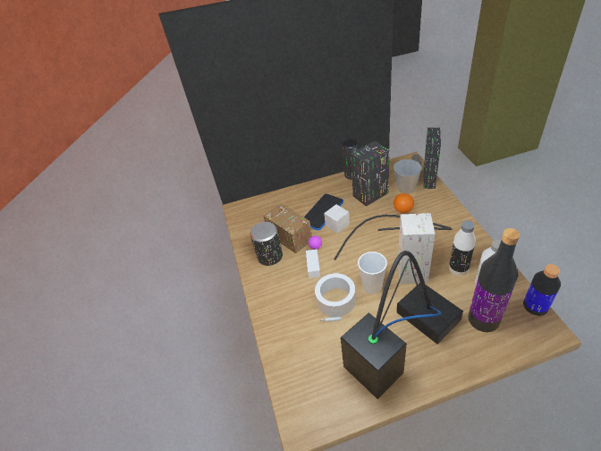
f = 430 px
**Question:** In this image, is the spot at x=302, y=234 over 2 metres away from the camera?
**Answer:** no

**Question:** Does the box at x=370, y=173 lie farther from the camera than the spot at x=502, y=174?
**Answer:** no

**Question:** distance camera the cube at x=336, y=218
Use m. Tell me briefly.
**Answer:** Depth: 1.26 metres.

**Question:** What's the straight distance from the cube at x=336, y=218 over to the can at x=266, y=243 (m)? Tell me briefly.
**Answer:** Around 0.23 metres.

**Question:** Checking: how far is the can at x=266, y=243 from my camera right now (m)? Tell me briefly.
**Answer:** 1.16 metres or so.

